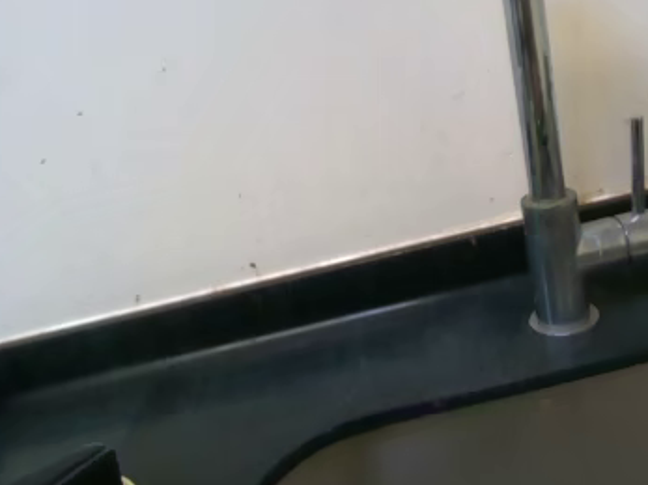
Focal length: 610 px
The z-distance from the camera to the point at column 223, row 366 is 46 cm.
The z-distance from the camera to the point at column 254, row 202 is 47 cm.
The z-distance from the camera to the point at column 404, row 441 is 35 cm.
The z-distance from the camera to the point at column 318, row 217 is 47 cm.
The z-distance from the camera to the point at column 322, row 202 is 47 cm.
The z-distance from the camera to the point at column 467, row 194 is 46 cm.
